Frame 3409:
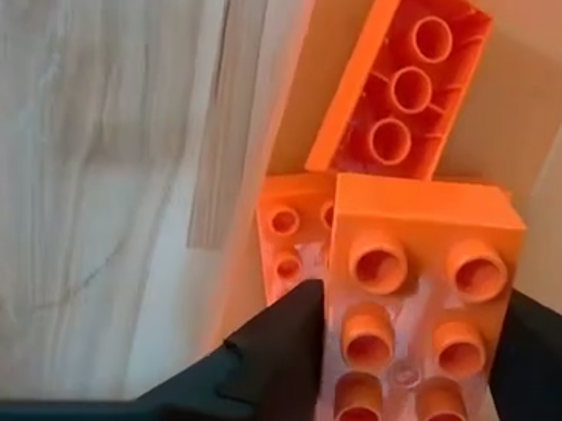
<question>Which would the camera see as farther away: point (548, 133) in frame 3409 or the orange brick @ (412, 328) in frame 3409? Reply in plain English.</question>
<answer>I'd go with point (548, 133) in frame 3409.</answer>
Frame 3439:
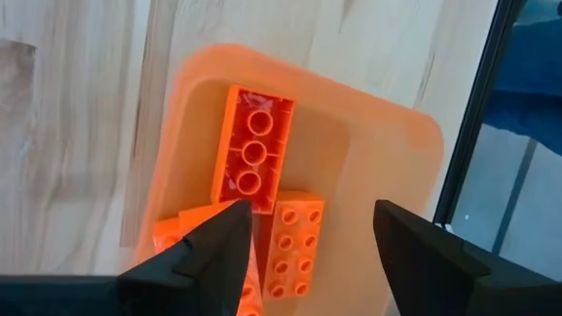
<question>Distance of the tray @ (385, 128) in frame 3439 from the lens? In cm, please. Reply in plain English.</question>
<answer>About 22.5 centimetres.</answer>
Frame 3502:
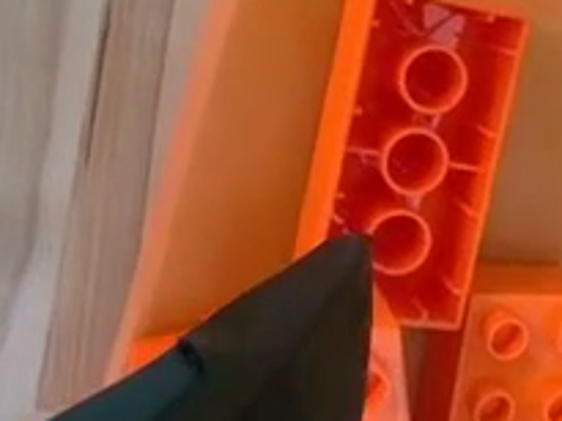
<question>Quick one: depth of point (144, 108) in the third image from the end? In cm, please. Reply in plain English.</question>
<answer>I'd estimate 16.9 centimetres.</answer>
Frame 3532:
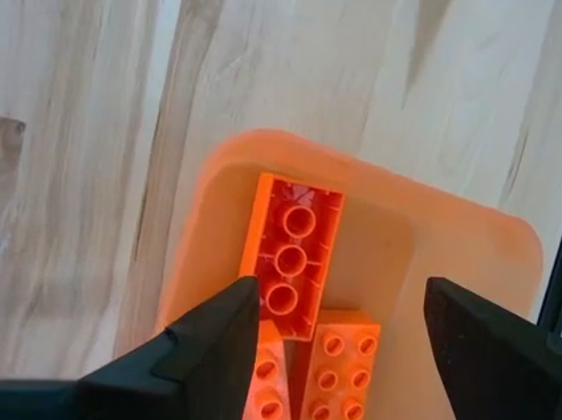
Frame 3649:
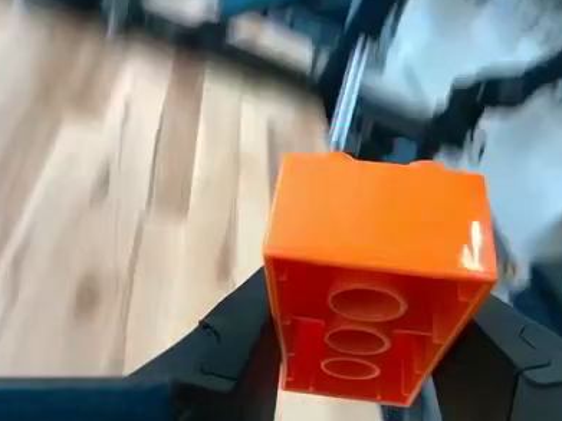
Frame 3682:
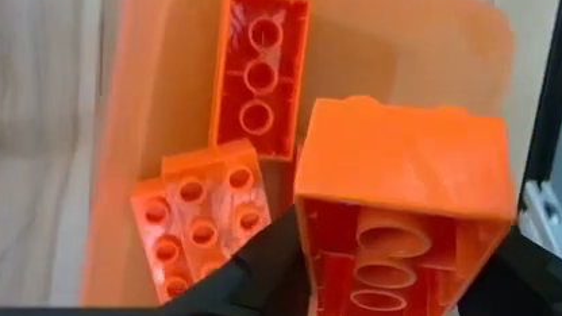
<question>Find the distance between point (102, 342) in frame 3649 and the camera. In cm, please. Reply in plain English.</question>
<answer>Estimated at 34.6 centimetres.</answer>
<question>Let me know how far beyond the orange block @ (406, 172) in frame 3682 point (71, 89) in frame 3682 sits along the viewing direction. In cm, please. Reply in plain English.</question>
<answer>Point (71, 89) in frame 3682 is farther by 12.0 centimetres.</answer>
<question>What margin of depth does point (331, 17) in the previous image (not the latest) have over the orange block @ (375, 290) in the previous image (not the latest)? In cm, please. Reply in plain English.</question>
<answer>57.5 centimetres.</answer>
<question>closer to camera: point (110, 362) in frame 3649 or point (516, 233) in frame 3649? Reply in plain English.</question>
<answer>Going with point (110, 362) in frame 3649.</answer>
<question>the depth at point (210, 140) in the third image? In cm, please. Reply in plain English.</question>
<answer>Point (210, 140) in the third image sits about 19.0 centimetres away.</answer>
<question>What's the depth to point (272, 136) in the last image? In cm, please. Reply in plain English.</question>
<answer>The camera is 17.6 centimetres from point (272, 136) in the last image.</answer>
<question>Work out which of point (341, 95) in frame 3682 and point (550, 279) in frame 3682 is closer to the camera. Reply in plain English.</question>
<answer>It's point (550, 279) in frame 3682.</answer>
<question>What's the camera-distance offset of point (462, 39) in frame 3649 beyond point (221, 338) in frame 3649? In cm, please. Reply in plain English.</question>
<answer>369.8 centimetres.</answer>
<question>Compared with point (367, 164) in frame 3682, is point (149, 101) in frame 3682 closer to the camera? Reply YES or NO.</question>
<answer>NO</answer>
